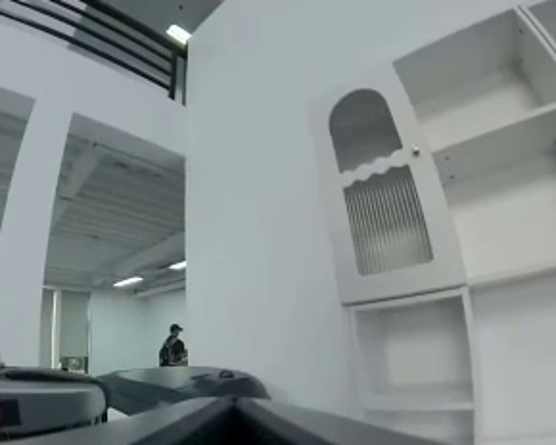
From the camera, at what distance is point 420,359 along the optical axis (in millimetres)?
780

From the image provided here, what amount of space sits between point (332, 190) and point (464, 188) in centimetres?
41.6

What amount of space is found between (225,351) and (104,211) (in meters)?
2.500

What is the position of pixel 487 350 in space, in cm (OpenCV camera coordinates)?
(59.7, 33.6, 68.7)

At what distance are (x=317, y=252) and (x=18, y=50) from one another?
1.836 m

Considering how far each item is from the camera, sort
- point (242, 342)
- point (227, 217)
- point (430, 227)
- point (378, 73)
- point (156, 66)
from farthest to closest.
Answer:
point (156, 66) → point (227, 217) → point (242, 342) → point (378, 73) → point (430, 227)

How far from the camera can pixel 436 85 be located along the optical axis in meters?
0.875

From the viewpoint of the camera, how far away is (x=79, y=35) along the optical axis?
1.713 m

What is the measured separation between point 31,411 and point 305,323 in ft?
3.280

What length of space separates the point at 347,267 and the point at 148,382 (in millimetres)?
645

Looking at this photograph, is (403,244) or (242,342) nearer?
(403,244)

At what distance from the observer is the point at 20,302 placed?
860mm

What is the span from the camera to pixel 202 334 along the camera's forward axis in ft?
4.564

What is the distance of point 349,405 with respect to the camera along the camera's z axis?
2.819 feet

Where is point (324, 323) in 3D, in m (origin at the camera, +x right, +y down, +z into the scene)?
(0.175, 0.359, 1.004)

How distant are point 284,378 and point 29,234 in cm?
124.6

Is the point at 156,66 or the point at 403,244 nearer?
the point at 403,244

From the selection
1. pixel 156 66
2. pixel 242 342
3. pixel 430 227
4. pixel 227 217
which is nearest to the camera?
pixel 430 227

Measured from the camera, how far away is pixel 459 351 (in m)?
0.725

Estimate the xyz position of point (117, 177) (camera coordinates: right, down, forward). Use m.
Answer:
(-1.441, -0.438, 2.374)

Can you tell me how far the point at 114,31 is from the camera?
6.182 feet

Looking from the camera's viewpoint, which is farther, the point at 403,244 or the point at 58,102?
the point at 58,102

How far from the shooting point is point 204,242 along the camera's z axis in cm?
154.8
